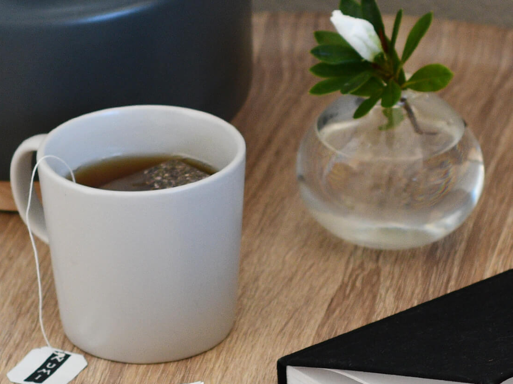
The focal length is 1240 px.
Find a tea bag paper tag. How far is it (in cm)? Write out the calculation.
Pixel: (47, 368)
Opposite edges: (6, 374), (86, 362)
Span in the image = √((86 - 6)² + (374 - 362)²) = 81 px
Real span ≈ 3.5 cm
Distance = focal length × real span / span in the image = 1240 × 3.5 / 81 = 53.6 cm
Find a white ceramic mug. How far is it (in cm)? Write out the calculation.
Pixel: (139, 235)
Opposite edges: (112, 108), (167, 359)
Span in the image = √((167 - 112)² + (359 - 108)²) = 257 px
Real span ≈ 10.9 cm
Distance = focal length × real span / span in the image = 1240 × 10.9 / 257 = 52.6 cm
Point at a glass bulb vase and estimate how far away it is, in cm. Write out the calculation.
Pixel: (390, 172)
Opposite edges: (297, 172), (483, 170)
Span in the image = √((483 - 297)² + (172 - 170)²) = 186 px
Real span ≈ 8.7 cm
Distance = focal length × real span / span in the image = 1240 × 8.7 / 186 = 58.0 cm
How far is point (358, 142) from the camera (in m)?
0.579
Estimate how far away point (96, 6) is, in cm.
56.8
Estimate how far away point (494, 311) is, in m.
0.510
